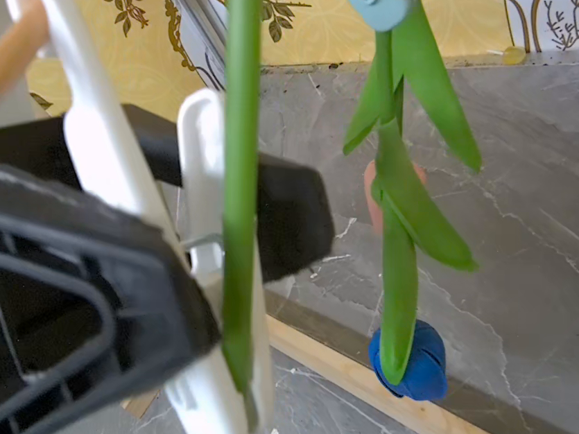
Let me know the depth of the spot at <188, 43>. 793 mm
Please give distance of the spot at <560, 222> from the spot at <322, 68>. 410 mm
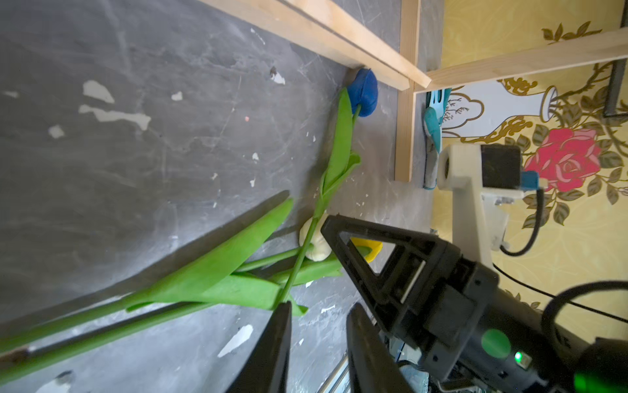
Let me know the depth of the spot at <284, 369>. 80 mm
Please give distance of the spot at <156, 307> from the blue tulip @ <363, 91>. 220 mm
